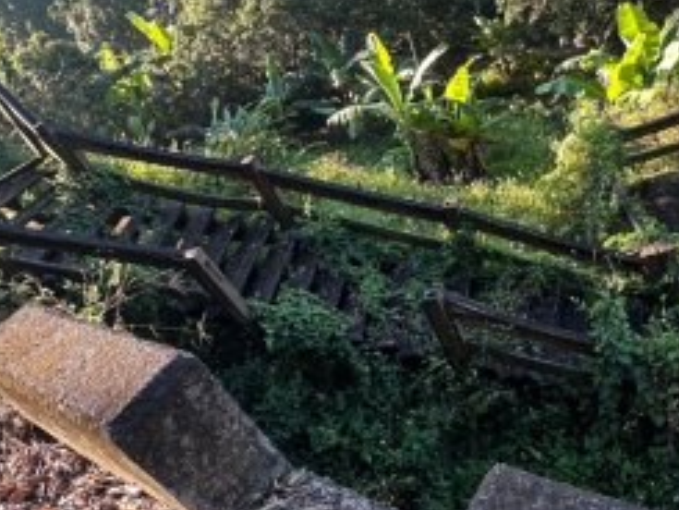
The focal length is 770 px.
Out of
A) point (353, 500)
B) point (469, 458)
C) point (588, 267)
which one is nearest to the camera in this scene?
point (353, 500)

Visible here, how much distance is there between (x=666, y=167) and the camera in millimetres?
9069

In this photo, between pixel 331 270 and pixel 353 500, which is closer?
pixel 353 500

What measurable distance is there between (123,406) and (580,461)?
2.99 meters

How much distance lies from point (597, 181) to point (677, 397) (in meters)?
2.52

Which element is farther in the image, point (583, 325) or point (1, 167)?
point (1, 167)

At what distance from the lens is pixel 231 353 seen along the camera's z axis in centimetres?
513

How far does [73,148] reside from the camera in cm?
665

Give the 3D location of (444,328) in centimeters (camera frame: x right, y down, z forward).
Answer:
(66, 45, 460)

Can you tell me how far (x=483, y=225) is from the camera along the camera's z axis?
5.78 meters

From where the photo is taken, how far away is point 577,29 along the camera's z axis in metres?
14.4

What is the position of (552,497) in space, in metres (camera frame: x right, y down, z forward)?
(0.61, 0.68, 2.09)

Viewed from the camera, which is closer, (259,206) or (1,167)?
(259,206)

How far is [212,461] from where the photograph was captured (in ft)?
10.3

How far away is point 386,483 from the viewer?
4.15 metres

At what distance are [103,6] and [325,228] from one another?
27256 mm

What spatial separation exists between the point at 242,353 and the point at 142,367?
2109mm

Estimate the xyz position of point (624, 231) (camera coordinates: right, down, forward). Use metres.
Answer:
(2.55, -0.21, 6.55)

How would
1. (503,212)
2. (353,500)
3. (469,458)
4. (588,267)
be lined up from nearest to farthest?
(353,500) → (469,458) → (588,267) → (503,212)

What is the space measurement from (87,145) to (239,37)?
36.8 feet

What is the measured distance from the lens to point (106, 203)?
22.1 ft

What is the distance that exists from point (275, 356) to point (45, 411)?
1.82 metres

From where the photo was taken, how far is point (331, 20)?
54.5ft
